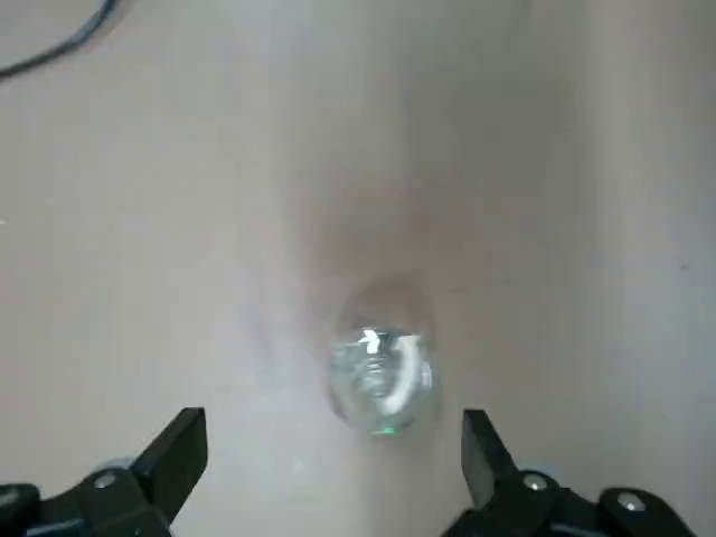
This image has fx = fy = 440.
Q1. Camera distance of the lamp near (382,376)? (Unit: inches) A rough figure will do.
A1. It's roughly 14 in from the lens.

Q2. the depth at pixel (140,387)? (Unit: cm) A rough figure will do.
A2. About 35 cm from the camera.

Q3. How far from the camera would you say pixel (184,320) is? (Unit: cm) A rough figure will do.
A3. Looks like 35 cm.

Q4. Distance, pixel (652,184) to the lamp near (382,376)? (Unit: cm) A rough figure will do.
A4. I get 26 cm.

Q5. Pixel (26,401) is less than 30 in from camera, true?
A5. Yes

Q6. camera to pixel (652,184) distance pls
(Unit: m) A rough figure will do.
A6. Pixel (652,184) sits about 0.33 m away.

